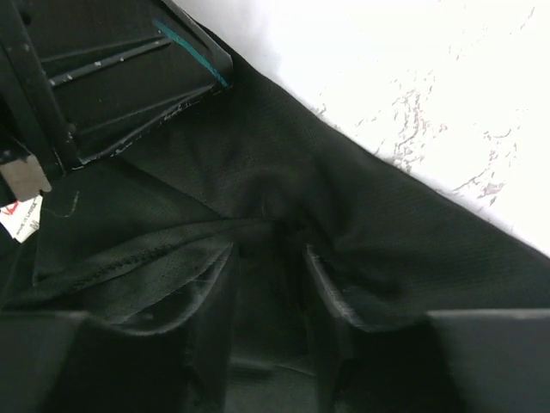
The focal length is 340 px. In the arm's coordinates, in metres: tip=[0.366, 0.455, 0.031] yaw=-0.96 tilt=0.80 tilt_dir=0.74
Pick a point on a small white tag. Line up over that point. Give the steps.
Small white tag: at (20, 217)
Spot straight below the gripper: (270, 252)
Offset right in the picture ≈ -0.137 m
Offset up in the picture ≈ 0.014 m
Picture right, in the arm's axes = (cos(yaw), sin(yaw)) = (cos(-0.96), sin(-0.96)) = (0.574, -0.819)
Picture up, in the arm's axes = (-sin(yaw), cos(yaw)) = (0.819, 0.574)
Move = offset right × picture right + offset up × picture up = -0.137 × (0.574, -0.819) + 0.014 × (0.819, 0.574) = (-0.067, 0.120) m
New position = tip + move = (0.366, 0.455) + (-0.067, 0.120) = (0.299, 0.575) m
Distance to move = √((-0.067)² + 0.120²) = 0.137 m
Already lined up (within 0.02 m)? 0.137 ≥ 0.02, so no
